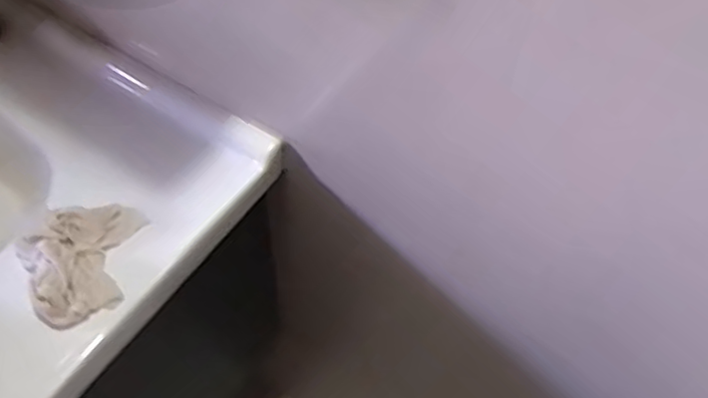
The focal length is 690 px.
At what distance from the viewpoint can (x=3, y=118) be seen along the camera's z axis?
836 millimetres

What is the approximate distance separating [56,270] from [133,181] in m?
0.355

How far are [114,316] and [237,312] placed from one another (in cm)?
39.2

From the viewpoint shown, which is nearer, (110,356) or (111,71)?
(110,356)

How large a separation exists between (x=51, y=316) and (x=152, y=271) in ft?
0.302

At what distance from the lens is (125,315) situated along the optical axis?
578mm

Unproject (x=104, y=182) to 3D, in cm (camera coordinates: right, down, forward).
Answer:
(-34.2, -2.3, 90.8)

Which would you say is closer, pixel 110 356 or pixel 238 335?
pixel 110 356

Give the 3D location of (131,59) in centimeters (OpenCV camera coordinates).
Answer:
(-27.5, -17.2, 81.9)

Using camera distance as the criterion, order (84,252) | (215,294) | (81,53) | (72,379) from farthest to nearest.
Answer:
1. (215,294)
2. (81,53)
3. (84,252)
4. (72,379)

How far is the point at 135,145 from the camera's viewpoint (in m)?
0.880

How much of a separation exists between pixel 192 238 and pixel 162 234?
0.035m

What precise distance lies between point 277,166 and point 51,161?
1.232 feet

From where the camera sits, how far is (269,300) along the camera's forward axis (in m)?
0.966

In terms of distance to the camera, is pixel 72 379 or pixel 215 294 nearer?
pixel 72 379

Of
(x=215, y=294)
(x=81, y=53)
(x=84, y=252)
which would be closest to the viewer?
(x=84, y=252)

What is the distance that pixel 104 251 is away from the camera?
2.000ft

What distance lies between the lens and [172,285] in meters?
0.608

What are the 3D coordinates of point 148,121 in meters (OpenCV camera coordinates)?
(-0.267, -0.101, 0.864)

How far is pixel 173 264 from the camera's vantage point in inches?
23.83

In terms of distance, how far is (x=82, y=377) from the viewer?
1.823ft

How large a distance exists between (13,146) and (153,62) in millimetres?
228

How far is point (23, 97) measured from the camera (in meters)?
0.820
